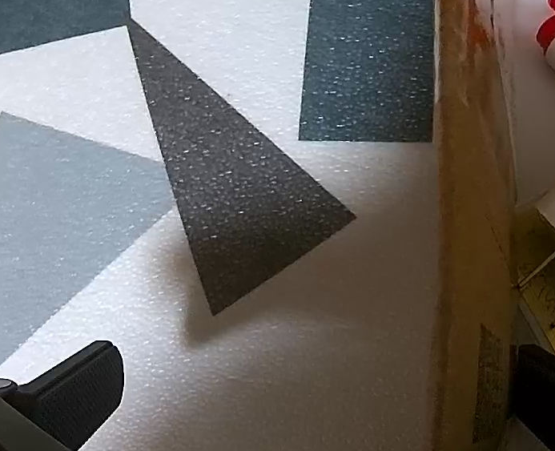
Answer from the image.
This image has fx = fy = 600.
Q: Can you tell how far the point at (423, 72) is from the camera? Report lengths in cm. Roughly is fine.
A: Roughly 20 cm from the viewpoint.
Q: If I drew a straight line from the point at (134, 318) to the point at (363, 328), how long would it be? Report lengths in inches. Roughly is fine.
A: Approximately 3 in.
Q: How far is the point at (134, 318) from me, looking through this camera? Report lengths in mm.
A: It's 198 mm away.
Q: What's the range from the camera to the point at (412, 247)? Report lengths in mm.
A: About 179 mm.
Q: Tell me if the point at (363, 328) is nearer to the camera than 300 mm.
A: yes
